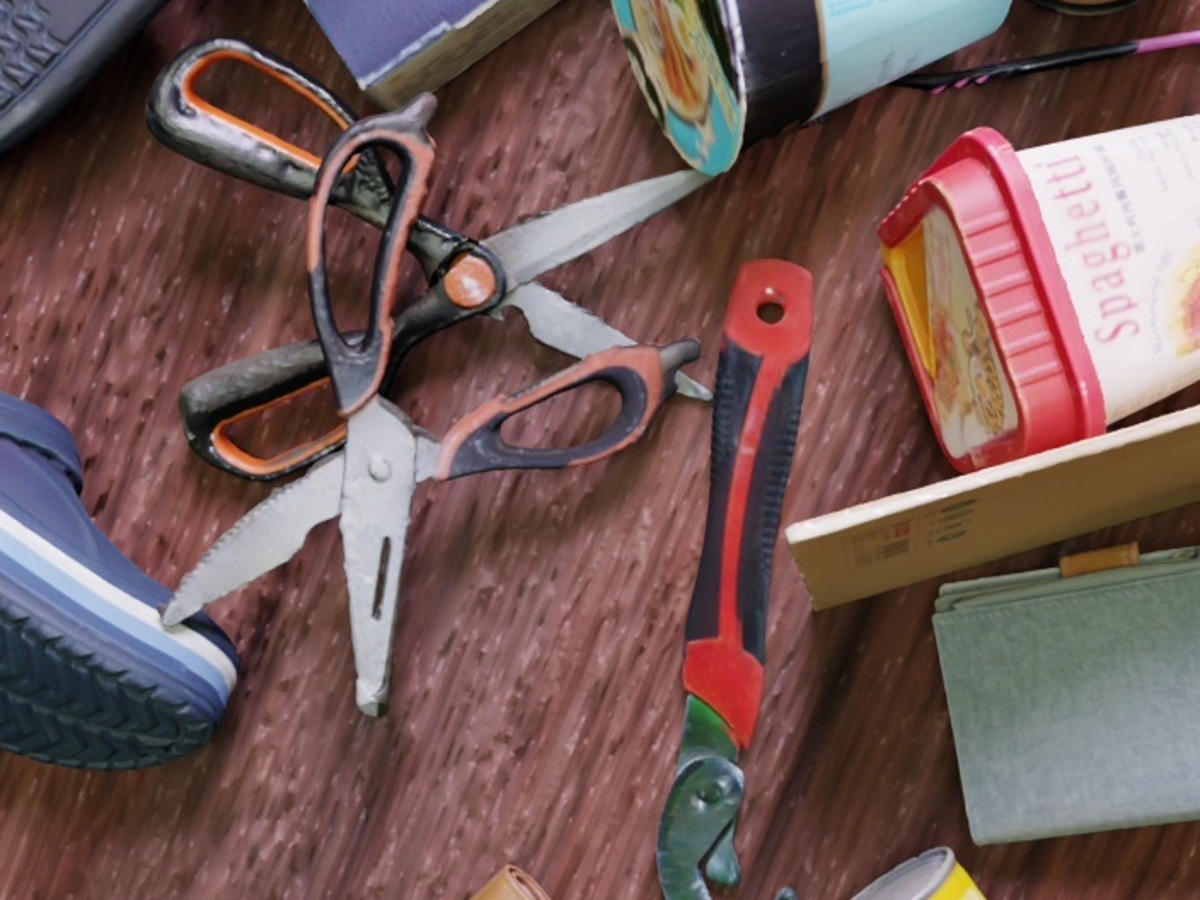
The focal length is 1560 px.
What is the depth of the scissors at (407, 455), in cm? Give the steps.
Edges: (430, 97), (364, 713)
Real size across the line of sight ≈ 22.4 cm
Size in the image = √((430 − 364)² + (713 − 97)²) = 620 px
Depth = focal length × real size ÷ size in the image = 1560 × 22.4 ÷ 620 = 56.4 cm
